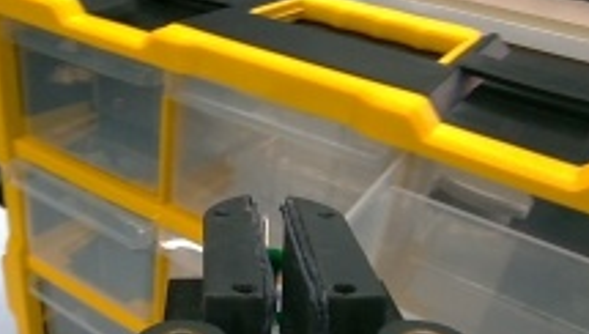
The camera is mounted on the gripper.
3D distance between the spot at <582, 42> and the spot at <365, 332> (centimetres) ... 132.5
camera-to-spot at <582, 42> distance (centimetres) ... 125.8
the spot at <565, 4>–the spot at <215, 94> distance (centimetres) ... 133.5
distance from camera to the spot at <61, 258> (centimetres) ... 39.6
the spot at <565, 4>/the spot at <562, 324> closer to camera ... spot at <562, 324>
